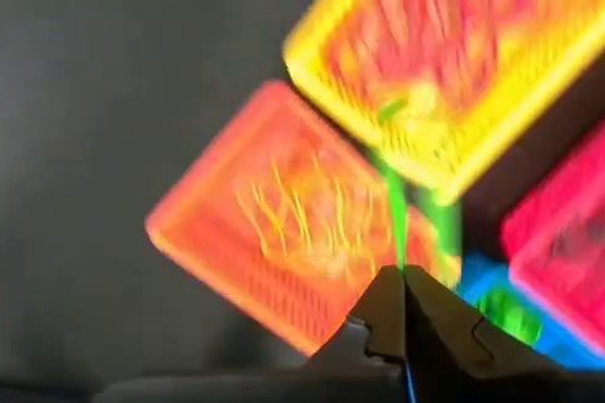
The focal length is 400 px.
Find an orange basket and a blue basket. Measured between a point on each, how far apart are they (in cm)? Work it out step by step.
Orange basket: pixel (269, 221), depth: about 27.6 cm
Blue basket: pixel (488, 274), depth: about 25.8 cm
Difference across the image: about 14.9 cm
Depth difference = 27.6 - 25.8 = 1.8 cm
Straight-line distance = sqrt(difference across the image^2 + depth difference^2) = sqrt(14.9^2 + 1.8^2) = 15.0 cm
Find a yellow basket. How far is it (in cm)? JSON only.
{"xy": [442, 140], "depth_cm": 26.2}
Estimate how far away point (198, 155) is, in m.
0.26
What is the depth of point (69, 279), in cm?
28.5
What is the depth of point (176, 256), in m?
0.23
